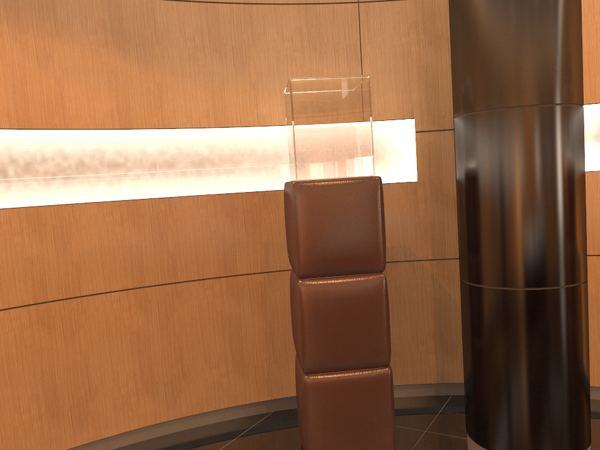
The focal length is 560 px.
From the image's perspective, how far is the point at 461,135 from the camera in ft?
9.02

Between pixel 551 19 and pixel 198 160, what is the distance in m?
2.03

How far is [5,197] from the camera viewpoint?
288 centimetres

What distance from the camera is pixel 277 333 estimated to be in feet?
11.8

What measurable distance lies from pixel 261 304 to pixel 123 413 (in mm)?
1025

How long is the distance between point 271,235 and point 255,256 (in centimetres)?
17

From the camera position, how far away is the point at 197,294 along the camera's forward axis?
342 centimetres

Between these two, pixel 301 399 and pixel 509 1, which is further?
pixel 301 399

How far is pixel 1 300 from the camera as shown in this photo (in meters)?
2.87

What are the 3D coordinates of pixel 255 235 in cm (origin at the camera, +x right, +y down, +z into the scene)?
(-28, 7, 352)

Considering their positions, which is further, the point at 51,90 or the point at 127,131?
the point at 127,131

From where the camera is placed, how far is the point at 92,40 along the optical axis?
3097mm

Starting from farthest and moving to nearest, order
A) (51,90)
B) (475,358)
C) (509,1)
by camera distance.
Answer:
(51,90) → (475,358) → (509,1)

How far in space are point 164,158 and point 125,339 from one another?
1075 millimetres

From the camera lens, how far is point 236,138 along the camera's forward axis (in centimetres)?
346

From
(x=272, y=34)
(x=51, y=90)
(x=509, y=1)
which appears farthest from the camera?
(x=272, y=34)

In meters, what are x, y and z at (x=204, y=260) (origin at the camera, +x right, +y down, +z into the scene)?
(-0.58, 0.22, 3.42)

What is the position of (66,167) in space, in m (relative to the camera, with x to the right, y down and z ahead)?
(-1.27, -0.31, 3.05)

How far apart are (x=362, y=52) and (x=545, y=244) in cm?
171

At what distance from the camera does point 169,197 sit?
3330 mm

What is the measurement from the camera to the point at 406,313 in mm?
3670

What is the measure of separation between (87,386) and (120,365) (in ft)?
0.67
